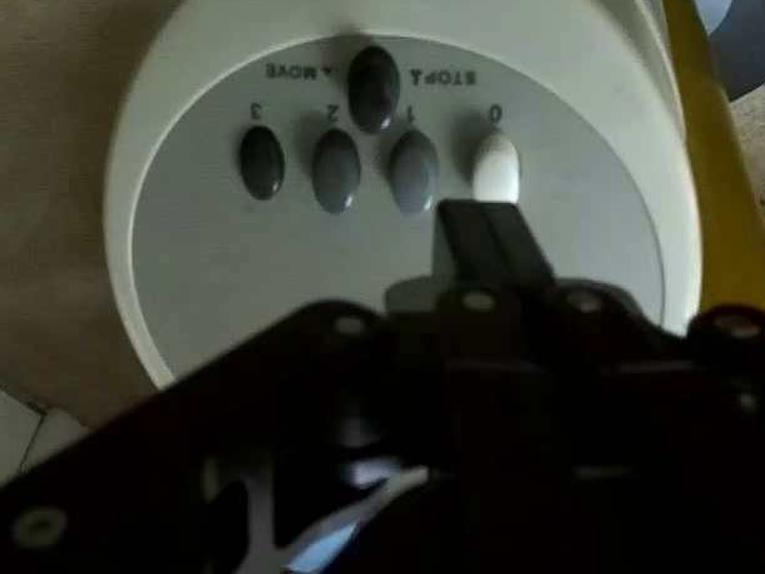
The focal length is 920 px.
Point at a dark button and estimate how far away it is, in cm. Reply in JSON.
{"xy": [375, 73], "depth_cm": 19.3}
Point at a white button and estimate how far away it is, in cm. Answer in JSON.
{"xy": [497, 167], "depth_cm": 19.5}
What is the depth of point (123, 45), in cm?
109.3
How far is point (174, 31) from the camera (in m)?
0.20
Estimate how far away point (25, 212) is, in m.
1.29
